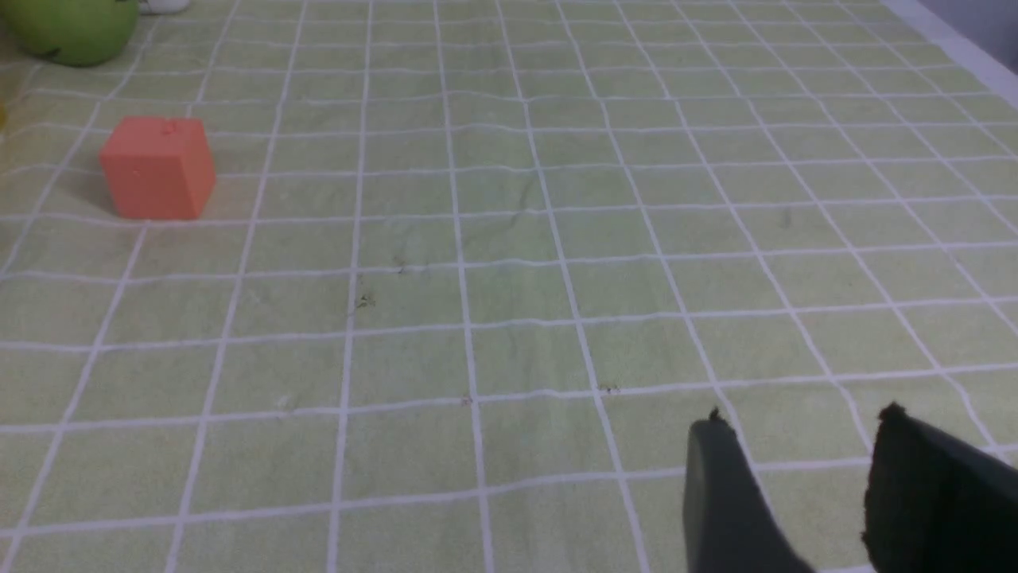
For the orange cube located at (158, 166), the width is 5.0 cm.
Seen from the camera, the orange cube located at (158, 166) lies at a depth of 32.3 cm.
